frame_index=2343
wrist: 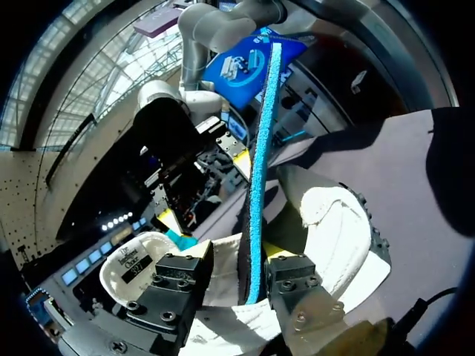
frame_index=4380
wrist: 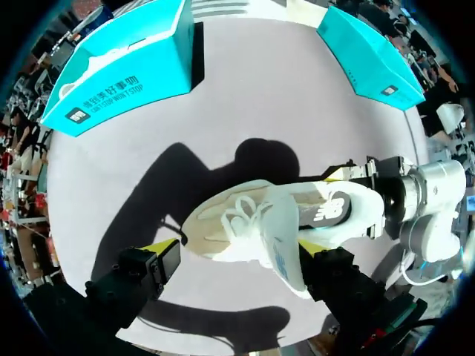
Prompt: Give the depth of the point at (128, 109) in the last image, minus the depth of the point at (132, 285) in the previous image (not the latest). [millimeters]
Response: 152 mm.

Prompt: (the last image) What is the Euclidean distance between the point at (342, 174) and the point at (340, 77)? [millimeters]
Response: 293 mm.

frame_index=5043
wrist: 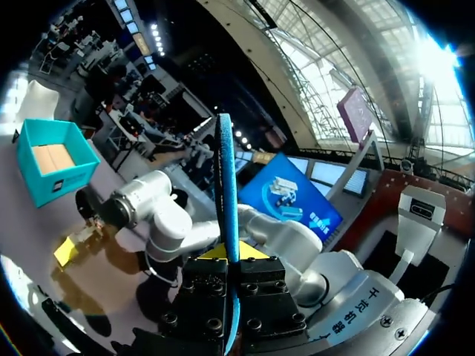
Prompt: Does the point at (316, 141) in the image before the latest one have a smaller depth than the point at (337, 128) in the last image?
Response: Yes.

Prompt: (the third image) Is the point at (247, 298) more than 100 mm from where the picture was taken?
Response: No.

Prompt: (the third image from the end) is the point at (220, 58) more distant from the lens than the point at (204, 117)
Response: Yes.

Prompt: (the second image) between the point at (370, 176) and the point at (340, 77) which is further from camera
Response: The point at (340, 77).

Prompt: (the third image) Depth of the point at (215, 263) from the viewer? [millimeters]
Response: 82 mm.

